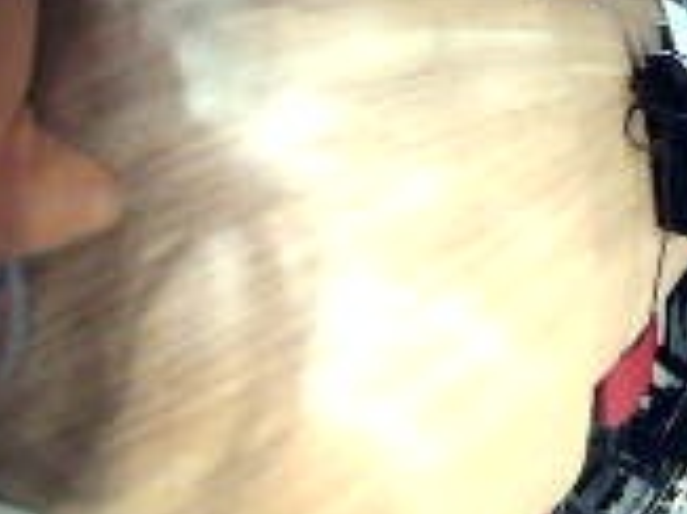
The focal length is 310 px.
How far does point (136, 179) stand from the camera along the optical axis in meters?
0.068

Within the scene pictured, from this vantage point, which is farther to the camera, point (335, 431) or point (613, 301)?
point (613, 301)

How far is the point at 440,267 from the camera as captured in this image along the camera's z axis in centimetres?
9.9

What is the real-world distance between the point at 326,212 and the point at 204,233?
1.25 inches

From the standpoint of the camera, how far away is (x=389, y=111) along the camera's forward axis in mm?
86

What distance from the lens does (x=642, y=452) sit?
5.096 feet

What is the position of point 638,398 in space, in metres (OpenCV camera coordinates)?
(1.108, 0.535, 0.813)

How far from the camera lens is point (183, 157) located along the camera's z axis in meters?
0.071

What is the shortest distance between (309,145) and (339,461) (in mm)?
102

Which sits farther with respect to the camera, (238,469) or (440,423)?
(440,423)

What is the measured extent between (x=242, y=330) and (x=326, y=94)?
0.219ft

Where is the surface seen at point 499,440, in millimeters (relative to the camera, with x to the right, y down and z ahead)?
(74, 89, 127)

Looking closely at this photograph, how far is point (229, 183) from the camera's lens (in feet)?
0.249

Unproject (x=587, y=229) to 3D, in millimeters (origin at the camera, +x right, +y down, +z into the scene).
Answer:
(117, -14, 125)

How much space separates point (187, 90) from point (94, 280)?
2.03 inches

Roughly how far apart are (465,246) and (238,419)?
3.55 inches

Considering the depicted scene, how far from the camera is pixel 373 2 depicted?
0.258 feet

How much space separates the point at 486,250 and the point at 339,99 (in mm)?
70

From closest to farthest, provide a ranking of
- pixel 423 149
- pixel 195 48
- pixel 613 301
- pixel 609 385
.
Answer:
1. pixel 195 48
2. pixel 423 149
3. pixel 613 301
4. pixel 609 385

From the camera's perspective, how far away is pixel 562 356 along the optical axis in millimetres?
133

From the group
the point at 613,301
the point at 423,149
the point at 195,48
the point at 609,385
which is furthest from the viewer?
the point at 609,385

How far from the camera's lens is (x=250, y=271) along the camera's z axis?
81mm

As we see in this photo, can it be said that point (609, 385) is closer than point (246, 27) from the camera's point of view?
No
